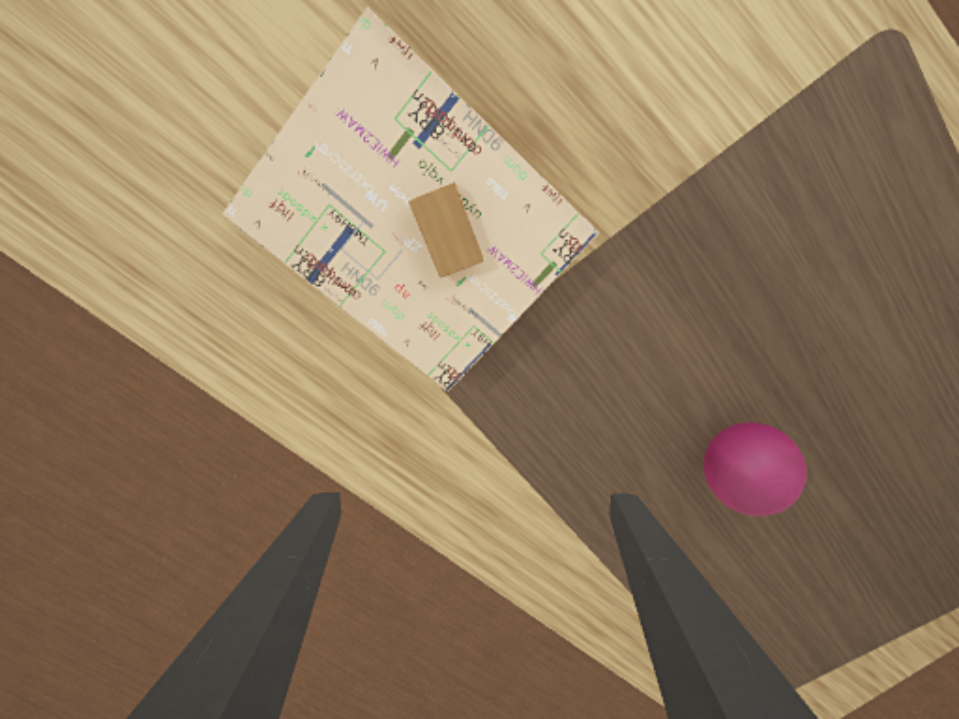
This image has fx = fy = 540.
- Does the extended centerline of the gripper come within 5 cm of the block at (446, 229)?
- yes
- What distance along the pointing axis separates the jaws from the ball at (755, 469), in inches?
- approx. 9.1 in
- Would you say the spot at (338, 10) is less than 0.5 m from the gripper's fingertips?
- yes
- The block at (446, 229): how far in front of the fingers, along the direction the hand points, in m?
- approx. 0.229 m
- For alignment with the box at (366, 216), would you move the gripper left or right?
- left
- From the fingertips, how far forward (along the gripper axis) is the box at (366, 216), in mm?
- approx. 244 mm
